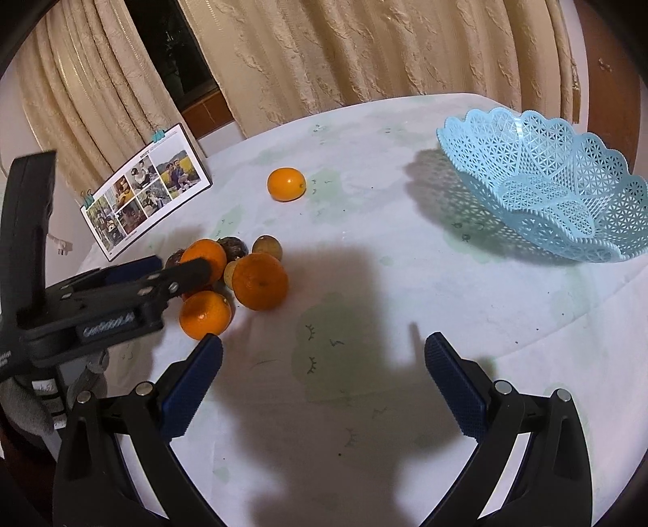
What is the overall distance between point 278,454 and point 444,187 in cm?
24.3

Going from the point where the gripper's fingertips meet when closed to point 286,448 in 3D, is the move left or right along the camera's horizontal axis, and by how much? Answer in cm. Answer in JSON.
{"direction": "left", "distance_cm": 2.0}

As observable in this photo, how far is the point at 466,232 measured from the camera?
0.162 m

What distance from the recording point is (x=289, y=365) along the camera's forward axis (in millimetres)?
142

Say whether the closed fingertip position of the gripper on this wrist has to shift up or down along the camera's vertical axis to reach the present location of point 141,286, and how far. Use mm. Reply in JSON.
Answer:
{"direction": "up", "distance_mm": 26}

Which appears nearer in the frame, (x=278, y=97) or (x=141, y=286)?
(x=141, y=286)

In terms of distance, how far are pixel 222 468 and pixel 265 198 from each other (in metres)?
0.282

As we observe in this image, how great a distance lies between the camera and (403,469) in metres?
0.084

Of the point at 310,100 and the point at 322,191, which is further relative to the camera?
the point at 310,100

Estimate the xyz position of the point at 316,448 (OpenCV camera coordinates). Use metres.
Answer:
(-0.003, 0.095, 0.104)

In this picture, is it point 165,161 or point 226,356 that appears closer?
point 226,356

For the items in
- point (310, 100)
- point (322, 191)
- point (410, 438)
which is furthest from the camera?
point (310, 100)

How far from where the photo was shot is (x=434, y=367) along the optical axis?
9.5 centimetres

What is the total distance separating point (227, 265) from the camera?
0.192 metres

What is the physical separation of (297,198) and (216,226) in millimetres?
111

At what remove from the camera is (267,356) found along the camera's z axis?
0.151 meters

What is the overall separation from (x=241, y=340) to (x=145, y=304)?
85 millimetres

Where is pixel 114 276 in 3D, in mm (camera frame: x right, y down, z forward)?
(-171, 9, 152)

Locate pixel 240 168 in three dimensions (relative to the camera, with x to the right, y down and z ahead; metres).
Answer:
(-0.146, -0.175, 0.411)

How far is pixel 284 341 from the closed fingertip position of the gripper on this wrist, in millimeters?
38

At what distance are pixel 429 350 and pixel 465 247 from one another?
0.091 metres

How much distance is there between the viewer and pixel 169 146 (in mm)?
359

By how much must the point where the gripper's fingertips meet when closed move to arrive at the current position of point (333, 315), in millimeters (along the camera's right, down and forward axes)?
(6, -5, 27)

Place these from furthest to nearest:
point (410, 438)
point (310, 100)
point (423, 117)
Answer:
point (310, 100)
point (423, 117)
point (410, 438)

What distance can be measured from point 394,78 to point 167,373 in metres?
0.780

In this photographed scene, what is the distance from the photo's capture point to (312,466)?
0.317ft

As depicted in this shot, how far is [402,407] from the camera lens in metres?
0.106
